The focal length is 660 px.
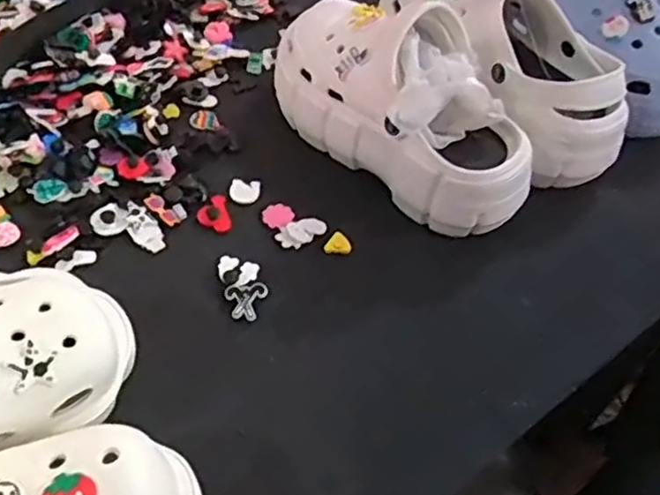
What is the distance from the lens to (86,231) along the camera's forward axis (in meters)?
0.51

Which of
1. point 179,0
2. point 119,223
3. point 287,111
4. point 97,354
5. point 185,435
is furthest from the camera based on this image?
point 179,0

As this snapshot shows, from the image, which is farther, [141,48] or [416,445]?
[141,48]

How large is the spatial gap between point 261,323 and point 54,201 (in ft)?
0.66

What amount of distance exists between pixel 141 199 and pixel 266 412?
197 mm

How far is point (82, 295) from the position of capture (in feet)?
1.29

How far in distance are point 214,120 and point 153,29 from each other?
136 millimetres

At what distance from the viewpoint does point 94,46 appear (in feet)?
2.08

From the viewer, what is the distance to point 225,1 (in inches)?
27.66

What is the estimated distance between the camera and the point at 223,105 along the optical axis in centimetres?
61.3

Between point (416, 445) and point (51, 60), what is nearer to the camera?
point (416, 445)

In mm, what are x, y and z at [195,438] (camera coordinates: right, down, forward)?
(-93, 133, 459)

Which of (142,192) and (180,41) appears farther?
(180,41)

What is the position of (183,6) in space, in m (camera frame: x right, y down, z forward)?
(-0.153, -0.251, 0.688)

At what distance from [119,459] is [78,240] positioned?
8.80 inches

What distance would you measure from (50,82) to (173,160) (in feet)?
0.47

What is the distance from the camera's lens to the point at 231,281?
48.4 centimetres

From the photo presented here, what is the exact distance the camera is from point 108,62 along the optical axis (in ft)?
2.02

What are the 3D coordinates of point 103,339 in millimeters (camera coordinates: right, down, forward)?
(-129, 52, 378)

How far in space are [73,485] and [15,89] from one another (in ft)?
1.30

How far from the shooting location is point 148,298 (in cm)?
48.5

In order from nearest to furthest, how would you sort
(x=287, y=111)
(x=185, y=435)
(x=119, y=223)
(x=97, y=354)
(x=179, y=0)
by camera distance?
(x=97, y=354)
(x=185, y=435)
(x=119, y=223)
(x=287, y=111)
(x=179, y=0)

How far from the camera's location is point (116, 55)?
0.64 metres
